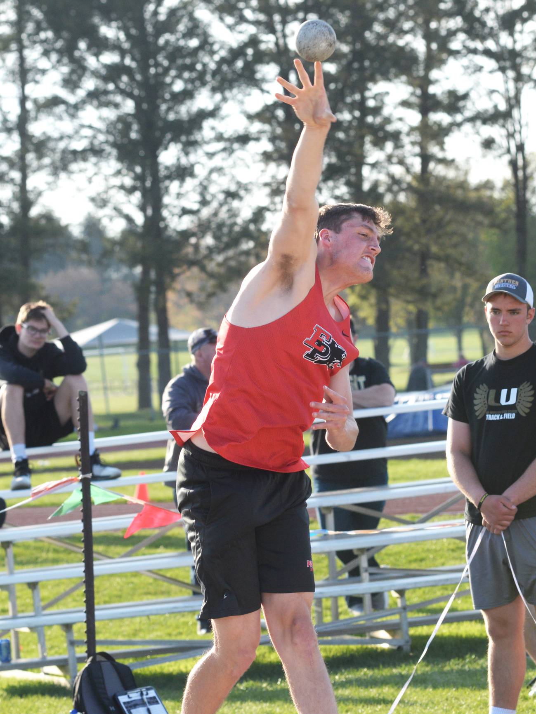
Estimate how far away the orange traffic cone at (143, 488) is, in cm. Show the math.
Opposite edges: (140, 471), (145, 501)
Actual size ~ 28.6 cm
Size in the image = sqrt((145 - 140)**2 + (501 - 471)**2) = 30 px
Focal length ~ 1790 px
Distance = focal length * actual size / size in the image = 1790 * 28.6 / 30 = 1706.5 cm
